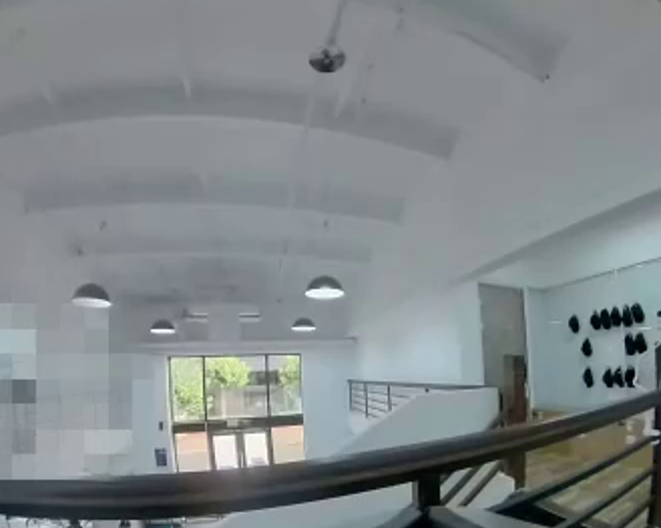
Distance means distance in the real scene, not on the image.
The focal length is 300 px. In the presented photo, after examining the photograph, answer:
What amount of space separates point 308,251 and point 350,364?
2.828 meters

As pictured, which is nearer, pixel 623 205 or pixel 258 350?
pixel 623 205

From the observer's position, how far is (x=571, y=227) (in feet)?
5.886

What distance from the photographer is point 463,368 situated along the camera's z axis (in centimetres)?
315.2

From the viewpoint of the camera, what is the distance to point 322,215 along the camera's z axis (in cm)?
477.2

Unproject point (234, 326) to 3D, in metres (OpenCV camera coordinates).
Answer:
(-1.975, 1.177, 6.235)

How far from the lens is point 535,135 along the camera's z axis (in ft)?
7.163

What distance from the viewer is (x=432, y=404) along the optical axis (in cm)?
200.9

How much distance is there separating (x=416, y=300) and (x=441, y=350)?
3.176ft

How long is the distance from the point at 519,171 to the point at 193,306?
19.665ft

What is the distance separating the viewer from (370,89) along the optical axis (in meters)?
2.832

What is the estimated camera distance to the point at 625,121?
1.393 meters

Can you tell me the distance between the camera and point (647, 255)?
2230 millimetres

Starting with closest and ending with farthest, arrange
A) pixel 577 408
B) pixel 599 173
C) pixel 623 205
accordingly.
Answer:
1. pixel 623 205
2. pixel 599 173
3. pixel 577 408

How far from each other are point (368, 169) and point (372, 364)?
3.760 m

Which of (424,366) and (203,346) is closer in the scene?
(424,366)

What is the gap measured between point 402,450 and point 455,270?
2.890m

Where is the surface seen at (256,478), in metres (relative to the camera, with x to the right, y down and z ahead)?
(-0.160, 0.375, 0.476)

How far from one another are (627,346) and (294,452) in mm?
6806

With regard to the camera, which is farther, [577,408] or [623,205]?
[577,408]

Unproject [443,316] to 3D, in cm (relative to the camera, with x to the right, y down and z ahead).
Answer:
(139.8, 61.8, 362.5)

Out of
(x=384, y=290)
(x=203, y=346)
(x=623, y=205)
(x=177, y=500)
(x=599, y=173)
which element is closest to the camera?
(x=177, y=500)

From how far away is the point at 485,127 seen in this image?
2.852m
